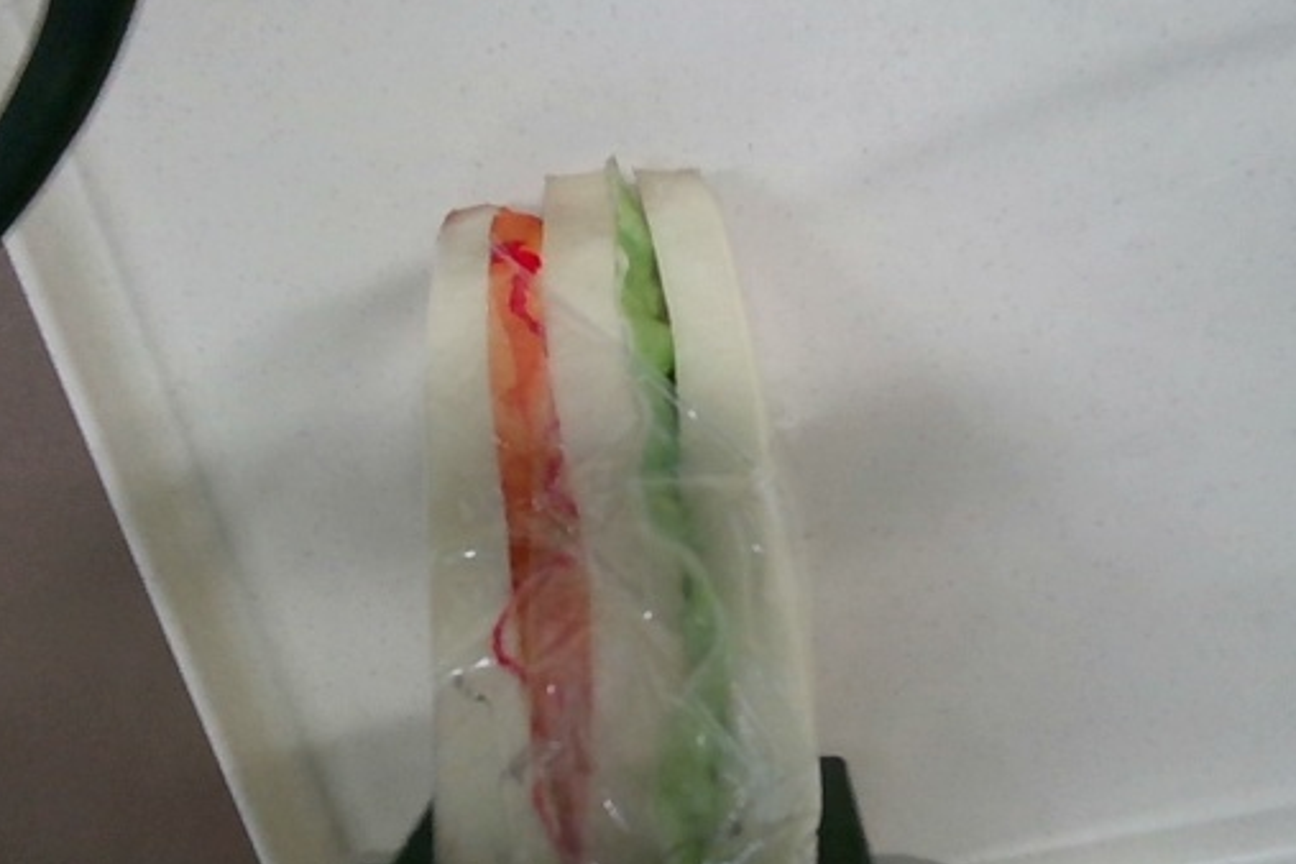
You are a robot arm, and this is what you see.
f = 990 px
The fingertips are 3.6cm off the tabletop.
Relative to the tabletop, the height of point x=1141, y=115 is 0.0cm.
